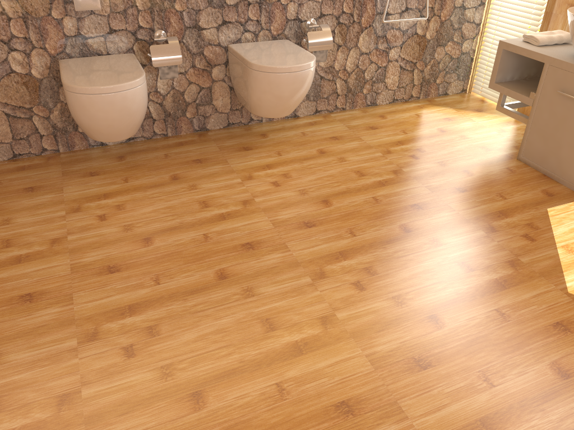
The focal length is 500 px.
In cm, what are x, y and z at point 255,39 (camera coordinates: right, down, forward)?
(-18, -100, 284)

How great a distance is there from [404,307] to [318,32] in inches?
69.1

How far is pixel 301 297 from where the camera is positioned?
180cm

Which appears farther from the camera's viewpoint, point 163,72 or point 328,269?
point 163,72

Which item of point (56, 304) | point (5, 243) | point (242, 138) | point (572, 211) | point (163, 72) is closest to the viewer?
point (56, 304)

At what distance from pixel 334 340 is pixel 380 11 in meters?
2.23

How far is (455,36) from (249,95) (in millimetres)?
1627

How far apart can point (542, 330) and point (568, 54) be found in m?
1.55

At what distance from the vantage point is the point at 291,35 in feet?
9.55

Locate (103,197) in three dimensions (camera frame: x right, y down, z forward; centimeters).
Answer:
(-87, -8, 236)

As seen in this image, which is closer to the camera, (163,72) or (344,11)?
(163,72)

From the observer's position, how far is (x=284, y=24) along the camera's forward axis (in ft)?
9.38

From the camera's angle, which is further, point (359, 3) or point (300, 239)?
point (359, 3)

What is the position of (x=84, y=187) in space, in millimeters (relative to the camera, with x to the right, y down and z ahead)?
(-996, -136, 2442)

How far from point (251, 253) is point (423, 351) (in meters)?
0.77

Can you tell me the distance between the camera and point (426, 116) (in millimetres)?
3292

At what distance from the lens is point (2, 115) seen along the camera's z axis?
2523 mm

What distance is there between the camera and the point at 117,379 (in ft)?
4.86

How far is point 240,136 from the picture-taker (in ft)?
9.77

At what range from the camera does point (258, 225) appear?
218cm

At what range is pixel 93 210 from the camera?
2.26 m

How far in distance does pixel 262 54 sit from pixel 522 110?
1.81 metres

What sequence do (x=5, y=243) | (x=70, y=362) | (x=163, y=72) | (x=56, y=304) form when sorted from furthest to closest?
(x=163, y=72), (x=5, y=243), (x=56, y=304), (x=70, y=362)
